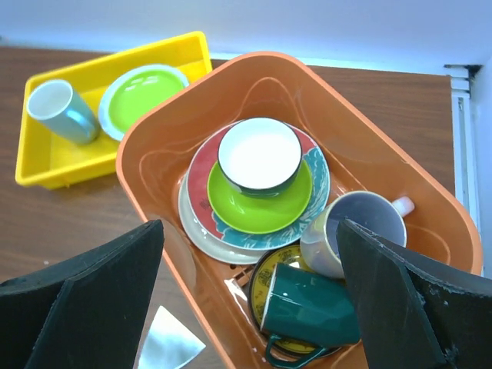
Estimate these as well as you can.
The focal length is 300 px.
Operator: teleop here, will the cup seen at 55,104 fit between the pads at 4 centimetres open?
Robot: No
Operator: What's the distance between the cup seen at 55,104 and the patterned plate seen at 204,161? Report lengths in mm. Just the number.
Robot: 302
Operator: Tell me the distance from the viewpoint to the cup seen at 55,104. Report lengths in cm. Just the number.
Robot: 53.1
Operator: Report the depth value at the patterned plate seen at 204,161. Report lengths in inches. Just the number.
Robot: 18.4
